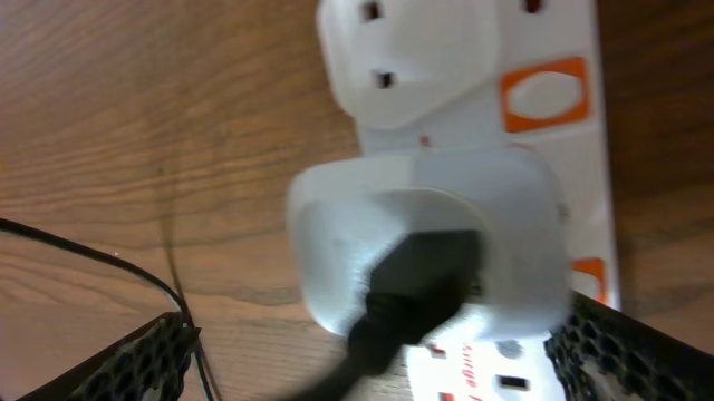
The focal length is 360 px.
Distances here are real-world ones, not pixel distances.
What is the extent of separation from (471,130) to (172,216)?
0.170 m

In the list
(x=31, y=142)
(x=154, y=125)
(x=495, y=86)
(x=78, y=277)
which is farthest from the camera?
(x=78, y=277)

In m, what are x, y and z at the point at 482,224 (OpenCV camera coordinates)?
(0.025, 0.005, 0.070)

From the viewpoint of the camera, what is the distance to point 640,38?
9.7 cm

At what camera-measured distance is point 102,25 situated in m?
0.185

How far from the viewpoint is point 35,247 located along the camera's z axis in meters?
0.282

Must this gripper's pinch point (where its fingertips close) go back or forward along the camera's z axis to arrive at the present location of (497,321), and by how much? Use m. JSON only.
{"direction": "back", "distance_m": 0.020}

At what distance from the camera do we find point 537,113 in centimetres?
9.2

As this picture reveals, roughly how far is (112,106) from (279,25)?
0.392ft

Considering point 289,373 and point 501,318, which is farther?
point 289,373

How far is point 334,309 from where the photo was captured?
96mm

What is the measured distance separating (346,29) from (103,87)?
16.6cm

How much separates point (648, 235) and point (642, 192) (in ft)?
0.045

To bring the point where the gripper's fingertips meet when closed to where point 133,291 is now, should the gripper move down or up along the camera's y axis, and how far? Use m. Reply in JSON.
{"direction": "down", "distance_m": 0.026}

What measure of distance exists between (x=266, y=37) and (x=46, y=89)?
170 millimetres

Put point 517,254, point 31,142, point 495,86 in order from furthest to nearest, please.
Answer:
1. point 31,142
2. point 495,86
3. point 517,254

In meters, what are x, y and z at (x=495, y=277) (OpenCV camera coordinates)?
(0.028, 0.016, 0.072)

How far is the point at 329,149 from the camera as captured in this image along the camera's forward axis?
147mm

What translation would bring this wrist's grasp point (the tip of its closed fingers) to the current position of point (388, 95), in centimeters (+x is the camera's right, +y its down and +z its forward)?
(1.0, -6.4, 0.8)

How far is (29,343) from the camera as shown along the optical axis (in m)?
0.338

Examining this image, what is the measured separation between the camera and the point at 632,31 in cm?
9.8

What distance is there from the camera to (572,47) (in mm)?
87

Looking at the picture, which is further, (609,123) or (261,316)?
(261,316)

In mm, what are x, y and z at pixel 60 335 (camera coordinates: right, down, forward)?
(-249, 117, 305)

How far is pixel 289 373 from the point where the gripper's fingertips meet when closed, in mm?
118

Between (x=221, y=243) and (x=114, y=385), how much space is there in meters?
0.121

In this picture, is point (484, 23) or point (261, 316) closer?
point (484, 23)
